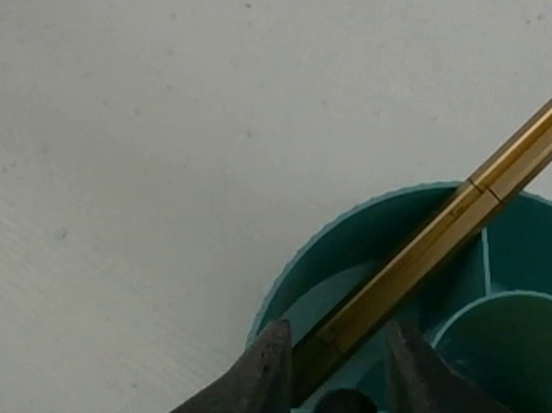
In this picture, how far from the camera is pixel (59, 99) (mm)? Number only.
309

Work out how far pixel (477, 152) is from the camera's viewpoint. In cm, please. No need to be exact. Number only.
32

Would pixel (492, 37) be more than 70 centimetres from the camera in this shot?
no

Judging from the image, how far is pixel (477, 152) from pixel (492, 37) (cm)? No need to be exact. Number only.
7

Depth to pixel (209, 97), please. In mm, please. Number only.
318

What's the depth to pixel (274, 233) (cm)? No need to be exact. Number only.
29

